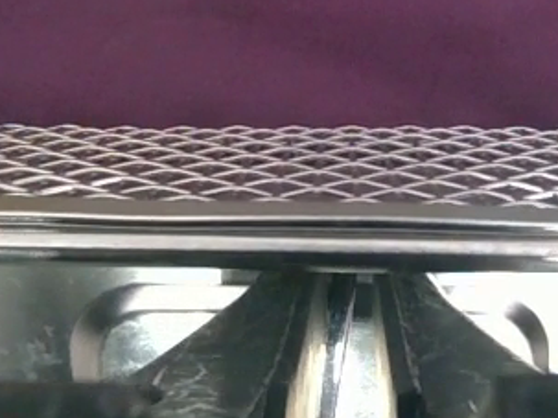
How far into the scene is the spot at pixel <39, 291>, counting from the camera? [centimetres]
Somewhere near 15.9 cm.
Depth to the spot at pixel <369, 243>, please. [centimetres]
Somewhere near 8.2 cm.
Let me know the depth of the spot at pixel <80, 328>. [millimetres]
162 mm from the camera.
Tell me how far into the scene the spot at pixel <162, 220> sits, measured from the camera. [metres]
Maybe 0.086 m.
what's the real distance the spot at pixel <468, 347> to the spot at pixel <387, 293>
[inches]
I get 0.9 in.
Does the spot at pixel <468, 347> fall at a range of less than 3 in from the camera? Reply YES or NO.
NO
